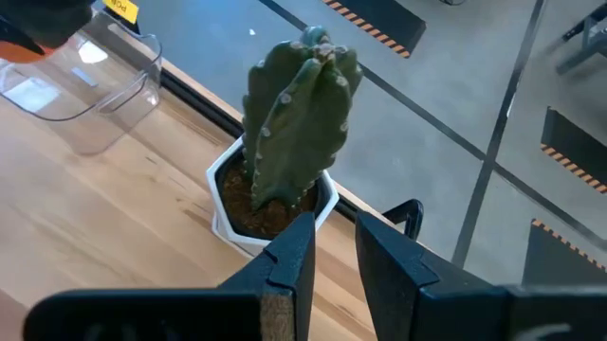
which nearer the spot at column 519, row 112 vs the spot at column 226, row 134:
The spot at column 226, row 134.
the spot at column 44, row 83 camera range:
437 millimetres.
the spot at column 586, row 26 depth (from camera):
2673 millimetres.
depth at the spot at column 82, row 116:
436 millimetres.
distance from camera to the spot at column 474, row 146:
1931 millimetres.
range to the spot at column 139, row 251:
390 millimetres.
